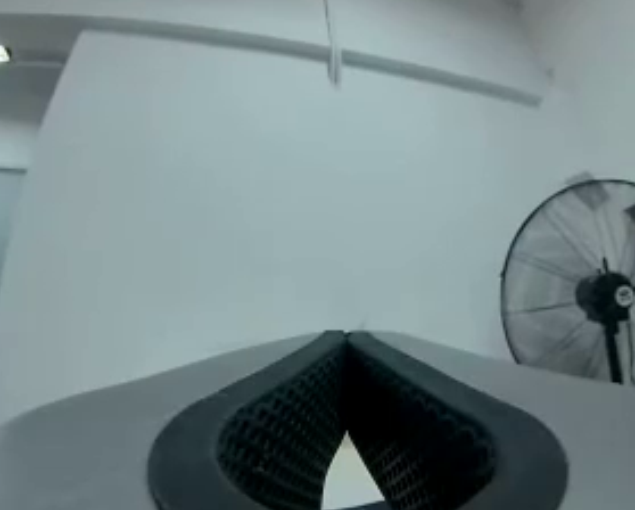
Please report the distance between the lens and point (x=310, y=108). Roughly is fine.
around 126 centimeters
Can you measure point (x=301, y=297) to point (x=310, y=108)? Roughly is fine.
around 73 centimeters
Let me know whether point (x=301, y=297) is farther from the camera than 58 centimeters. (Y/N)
Y
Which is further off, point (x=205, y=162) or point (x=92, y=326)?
point (x=205, y=162)
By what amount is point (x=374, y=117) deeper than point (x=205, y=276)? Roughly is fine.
around 31 centimeters
